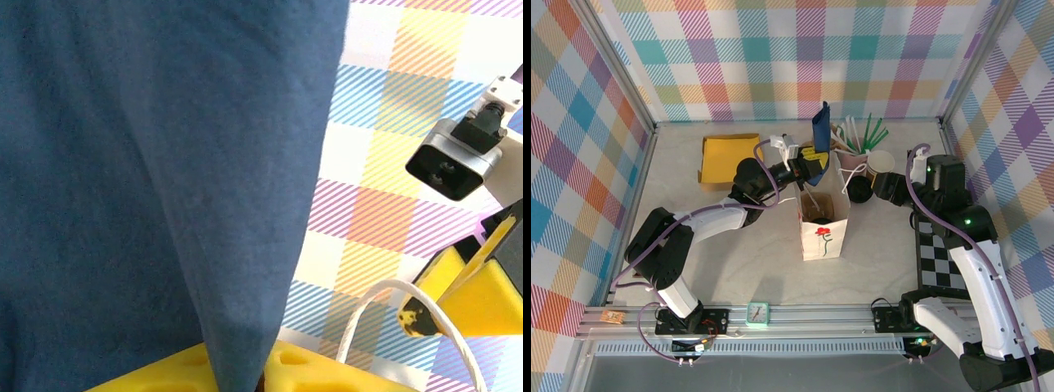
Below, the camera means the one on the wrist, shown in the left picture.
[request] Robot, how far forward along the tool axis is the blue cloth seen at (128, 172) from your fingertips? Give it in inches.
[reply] Approx. 0.9 inches
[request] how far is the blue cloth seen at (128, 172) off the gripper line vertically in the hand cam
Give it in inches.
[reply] Up 1.5 inches
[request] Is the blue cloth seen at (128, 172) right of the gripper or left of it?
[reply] Left
